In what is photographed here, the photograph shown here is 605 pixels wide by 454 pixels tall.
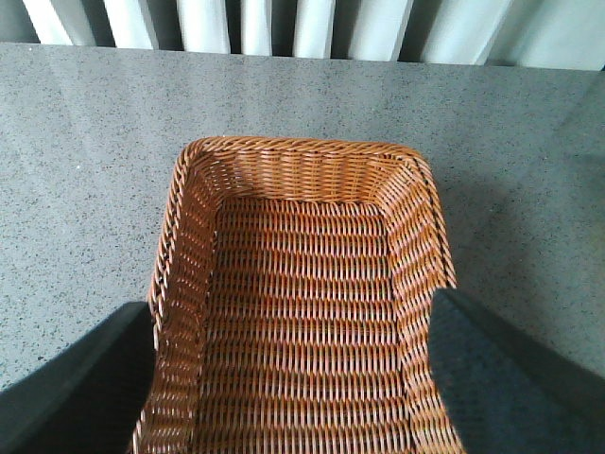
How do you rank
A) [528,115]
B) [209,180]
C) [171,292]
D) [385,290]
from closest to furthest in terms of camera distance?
[171,292], [385,290], [209,180], [528,115]

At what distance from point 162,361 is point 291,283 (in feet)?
0.450

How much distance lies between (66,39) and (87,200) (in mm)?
254

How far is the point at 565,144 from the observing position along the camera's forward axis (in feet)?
1.914

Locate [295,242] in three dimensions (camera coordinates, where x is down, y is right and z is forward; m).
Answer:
(0.036, -0.007, 0.453)

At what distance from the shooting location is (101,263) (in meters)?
0.441

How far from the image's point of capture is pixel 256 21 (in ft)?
1.929

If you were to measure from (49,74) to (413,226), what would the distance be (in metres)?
0.478

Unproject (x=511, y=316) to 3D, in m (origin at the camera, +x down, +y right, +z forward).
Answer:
(0.105, 0.199, 0.445)

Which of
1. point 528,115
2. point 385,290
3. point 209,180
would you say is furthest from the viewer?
point 528,115

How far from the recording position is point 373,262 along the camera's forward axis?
1.471 feet

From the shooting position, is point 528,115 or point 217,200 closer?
point 217,200

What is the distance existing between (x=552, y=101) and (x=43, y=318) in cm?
64.8

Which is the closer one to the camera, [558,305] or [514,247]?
[558,305]

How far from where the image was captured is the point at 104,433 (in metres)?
0.080

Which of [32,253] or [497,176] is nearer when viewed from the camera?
[32,253]

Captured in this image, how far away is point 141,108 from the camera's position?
1.834 feet

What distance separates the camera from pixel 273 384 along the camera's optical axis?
0.377m

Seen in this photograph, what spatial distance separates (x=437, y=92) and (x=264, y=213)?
31.2 centimetres

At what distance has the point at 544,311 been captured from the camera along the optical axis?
45.0 cm

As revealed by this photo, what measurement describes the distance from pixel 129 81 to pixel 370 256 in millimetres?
374

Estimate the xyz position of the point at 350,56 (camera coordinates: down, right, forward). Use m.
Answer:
(-0.210, 0.066, 0.653)

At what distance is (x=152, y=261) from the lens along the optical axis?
444 millimetres
